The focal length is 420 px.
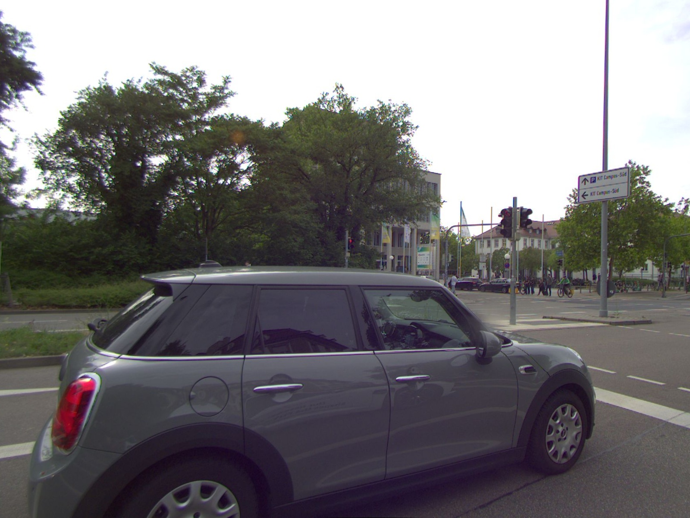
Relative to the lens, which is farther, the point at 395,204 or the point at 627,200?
the point at 627,200

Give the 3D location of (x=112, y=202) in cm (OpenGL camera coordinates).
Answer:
(-1285, 299, -2446)

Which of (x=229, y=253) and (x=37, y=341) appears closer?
(x=37, y=341)

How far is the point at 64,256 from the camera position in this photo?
21401 millimetres

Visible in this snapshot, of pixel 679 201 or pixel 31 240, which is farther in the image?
pixel 679 201

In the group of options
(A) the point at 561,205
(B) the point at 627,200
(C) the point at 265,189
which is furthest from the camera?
(A) the point at 561,205

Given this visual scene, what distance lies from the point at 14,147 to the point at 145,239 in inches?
413

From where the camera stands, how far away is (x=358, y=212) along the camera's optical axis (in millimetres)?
32791

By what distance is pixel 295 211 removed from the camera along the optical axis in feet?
88.2

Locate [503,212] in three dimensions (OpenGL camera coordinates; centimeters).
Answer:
(437, 122, -1144)

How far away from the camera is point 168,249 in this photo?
24.7 m

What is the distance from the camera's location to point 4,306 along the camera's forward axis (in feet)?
48.3

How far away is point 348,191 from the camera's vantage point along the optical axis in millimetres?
36715

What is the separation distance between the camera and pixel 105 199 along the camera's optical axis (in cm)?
2231

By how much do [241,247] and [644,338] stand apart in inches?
811

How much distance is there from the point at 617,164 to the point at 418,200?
73.6ft

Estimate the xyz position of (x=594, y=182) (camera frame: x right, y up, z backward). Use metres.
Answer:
(8.41, 2.47, -13.84)

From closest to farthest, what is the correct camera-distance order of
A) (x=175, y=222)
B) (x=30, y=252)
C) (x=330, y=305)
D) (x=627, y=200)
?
1. (x=330, y=305)
2. (x=30, y=252)
3. (x=175, y=222)
4. (x=627, y=200)

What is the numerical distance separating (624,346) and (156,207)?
24.7 m

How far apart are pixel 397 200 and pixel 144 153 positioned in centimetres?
1872

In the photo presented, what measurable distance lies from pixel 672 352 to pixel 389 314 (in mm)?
6662

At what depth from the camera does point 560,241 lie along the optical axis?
42993 millimetres

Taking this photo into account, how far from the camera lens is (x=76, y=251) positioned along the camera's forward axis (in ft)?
70.4
